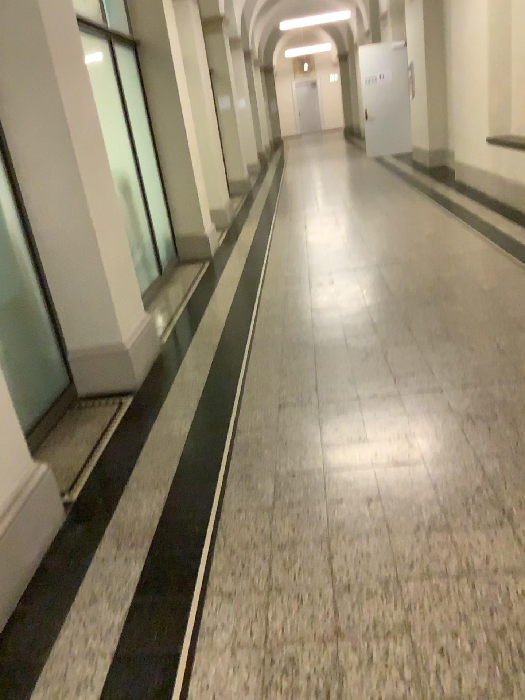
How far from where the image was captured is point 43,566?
2.12 meters

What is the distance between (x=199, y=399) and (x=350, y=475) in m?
1.15

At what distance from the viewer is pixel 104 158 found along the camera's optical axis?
11.2ft

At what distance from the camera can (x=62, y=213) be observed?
3.06 m

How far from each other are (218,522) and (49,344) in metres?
1.57

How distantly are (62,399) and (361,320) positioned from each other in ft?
6.79

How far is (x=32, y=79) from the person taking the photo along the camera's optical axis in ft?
9.28

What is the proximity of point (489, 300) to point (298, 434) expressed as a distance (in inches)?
82.9

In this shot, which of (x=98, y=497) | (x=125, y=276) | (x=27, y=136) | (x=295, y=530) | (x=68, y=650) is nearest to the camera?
(x=68, y=650)

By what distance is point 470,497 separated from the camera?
6.99ft

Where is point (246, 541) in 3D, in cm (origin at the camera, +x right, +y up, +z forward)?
(-5, -72, 209)

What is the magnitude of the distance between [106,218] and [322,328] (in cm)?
163

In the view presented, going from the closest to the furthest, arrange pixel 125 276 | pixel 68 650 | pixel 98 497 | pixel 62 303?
pixel 68 650
pixel 98 497
pixel 62 303
pixel 125 276

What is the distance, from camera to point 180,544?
6.97 ft

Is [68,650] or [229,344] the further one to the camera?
[229,344]

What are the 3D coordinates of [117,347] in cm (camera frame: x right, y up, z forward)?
(-82, -3, 333)

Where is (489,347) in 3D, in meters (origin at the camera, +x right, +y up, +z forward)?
(1.32, -0.03, 3.37)

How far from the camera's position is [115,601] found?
1912mm

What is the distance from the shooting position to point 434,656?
1545mm

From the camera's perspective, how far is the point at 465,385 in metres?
2.96

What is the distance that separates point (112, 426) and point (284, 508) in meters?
1.25

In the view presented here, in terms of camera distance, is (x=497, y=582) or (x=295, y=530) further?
(x=295, y=530)
